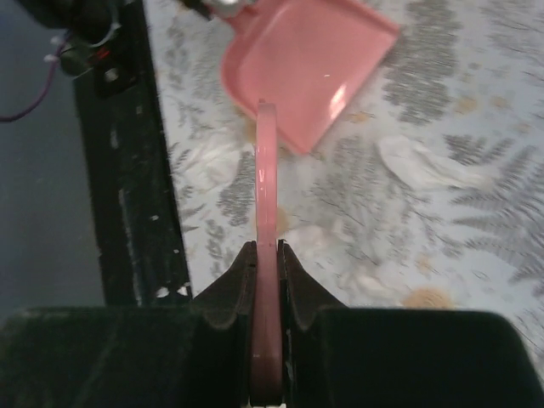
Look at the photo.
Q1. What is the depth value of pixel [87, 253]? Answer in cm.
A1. It's roughly 44 centimeters from the lens.

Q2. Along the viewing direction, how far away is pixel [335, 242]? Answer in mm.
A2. Maybe 333 millimeters.

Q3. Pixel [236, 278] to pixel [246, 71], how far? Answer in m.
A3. Just about 0.30 meters.

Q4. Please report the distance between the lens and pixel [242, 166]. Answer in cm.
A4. Somewhere near 38 centimeters.

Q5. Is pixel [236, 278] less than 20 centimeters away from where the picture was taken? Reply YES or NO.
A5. YES.

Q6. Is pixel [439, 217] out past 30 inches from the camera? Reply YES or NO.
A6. NO.

